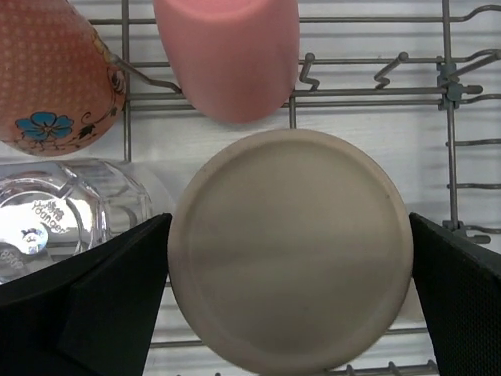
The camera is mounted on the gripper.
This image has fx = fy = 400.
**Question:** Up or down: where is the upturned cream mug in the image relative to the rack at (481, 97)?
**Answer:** down

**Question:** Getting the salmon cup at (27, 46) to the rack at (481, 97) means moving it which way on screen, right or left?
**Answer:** right

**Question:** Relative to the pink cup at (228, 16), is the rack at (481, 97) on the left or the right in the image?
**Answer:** right

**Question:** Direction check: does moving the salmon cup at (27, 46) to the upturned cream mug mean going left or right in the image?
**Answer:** right

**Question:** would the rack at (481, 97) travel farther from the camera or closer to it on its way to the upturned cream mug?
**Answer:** closer

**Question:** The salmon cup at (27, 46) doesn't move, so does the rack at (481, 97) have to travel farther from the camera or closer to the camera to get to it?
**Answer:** closer

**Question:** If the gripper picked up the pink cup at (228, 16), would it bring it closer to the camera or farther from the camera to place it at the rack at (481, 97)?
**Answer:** farther

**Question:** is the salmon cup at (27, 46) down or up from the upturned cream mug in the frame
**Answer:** up

